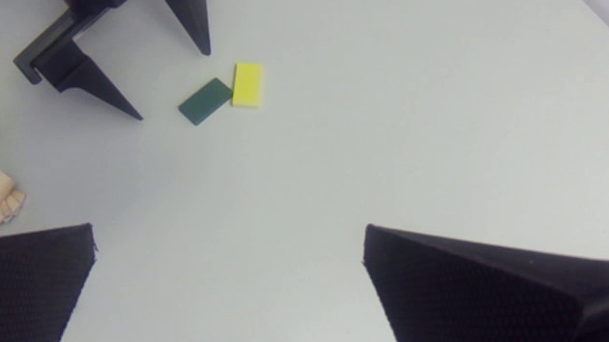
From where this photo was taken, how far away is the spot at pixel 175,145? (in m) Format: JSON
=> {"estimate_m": 0.330}
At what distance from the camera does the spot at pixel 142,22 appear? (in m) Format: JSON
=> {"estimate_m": 0.376}
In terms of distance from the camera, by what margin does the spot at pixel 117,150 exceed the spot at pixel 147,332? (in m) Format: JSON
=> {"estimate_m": 0.050}
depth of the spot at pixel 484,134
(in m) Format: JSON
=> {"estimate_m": 0.373}
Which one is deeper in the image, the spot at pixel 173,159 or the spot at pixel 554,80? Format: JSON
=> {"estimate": "spot at pixel 554,80"}
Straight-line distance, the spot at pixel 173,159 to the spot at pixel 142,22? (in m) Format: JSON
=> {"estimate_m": 0.148}
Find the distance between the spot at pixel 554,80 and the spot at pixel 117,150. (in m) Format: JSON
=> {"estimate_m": 0.434}
